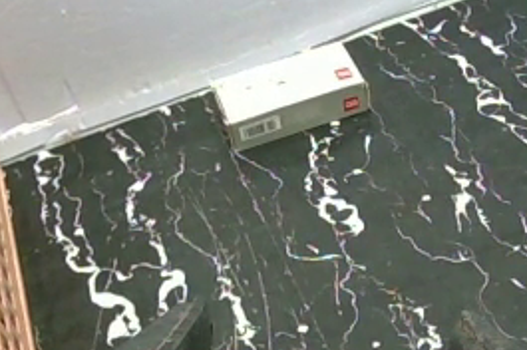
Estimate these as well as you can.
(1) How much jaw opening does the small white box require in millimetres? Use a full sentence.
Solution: In reality, the small white box is 58 millimetres wide.
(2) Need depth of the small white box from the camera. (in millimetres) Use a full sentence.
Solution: The small white box appears at a camera distance of 603 millimetres.
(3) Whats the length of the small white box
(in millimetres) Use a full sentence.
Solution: The actual length of the small white box is close to 111 millimetres.
